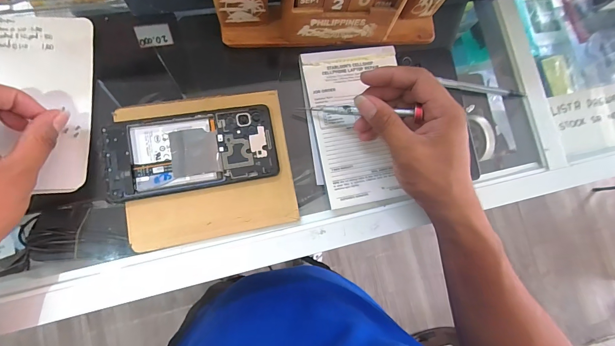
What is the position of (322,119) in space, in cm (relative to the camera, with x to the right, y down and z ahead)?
(1.5, -5.5, 31.4)

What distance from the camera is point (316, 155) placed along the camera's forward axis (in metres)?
0.316

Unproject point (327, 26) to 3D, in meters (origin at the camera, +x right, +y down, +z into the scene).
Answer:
(0.020, -0.145, 0.303)

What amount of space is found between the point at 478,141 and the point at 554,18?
40.2 centimetres

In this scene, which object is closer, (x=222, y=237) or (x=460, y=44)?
(x=222, y=237)

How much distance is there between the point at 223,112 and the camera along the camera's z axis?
0.984 feet

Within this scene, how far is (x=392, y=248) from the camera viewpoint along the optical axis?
4.631 ft

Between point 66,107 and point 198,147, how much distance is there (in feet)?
0.420

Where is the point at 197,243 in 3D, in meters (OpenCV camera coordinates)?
(-0.106, 0.068, 0.294)

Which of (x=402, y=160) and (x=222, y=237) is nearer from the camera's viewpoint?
(x=402, y=160)

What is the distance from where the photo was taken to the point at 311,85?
0.318m

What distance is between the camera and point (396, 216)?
31.9 centimetres

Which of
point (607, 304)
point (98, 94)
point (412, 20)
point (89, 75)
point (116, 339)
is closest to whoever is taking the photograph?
point (89, 75)

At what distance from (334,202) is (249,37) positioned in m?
0.190

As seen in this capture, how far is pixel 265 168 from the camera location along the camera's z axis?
298 millimetres

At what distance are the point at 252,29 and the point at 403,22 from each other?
165mm

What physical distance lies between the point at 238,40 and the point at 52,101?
0.596 ft

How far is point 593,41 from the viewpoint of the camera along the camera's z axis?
0.645 m

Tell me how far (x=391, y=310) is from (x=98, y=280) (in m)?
1.371

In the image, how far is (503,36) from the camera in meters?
0.367

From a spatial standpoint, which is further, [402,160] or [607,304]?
[607,304]

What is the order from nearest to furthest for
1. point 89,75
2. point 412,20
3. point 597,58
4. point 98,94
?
point 89,75, point 412,20, point 98,94, point 597,58

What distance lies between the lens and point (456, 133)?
250mm
